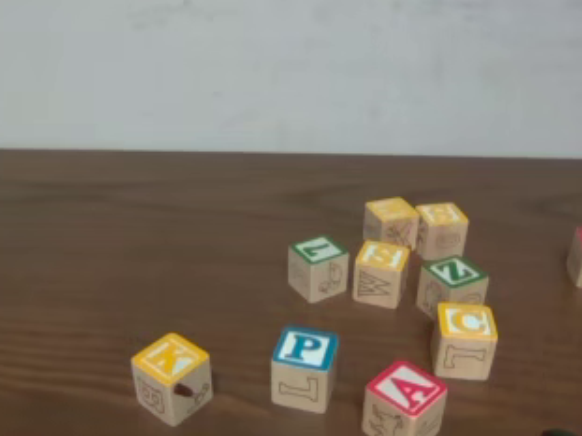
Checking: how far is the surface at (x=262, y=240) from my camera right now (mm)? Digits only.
473
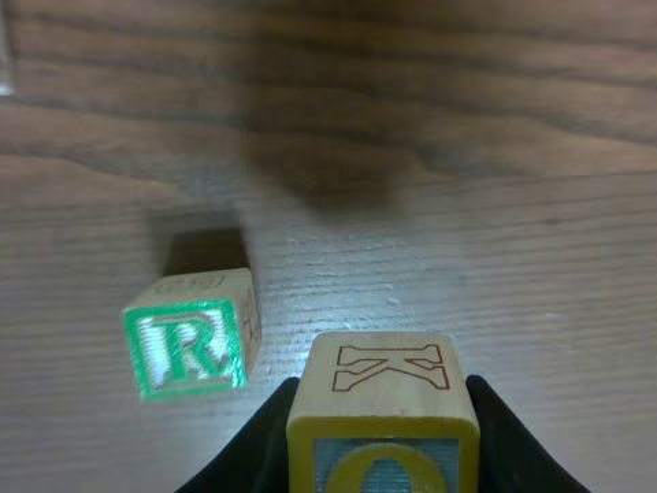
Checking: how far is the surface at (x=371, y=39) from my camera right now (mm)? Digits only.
139
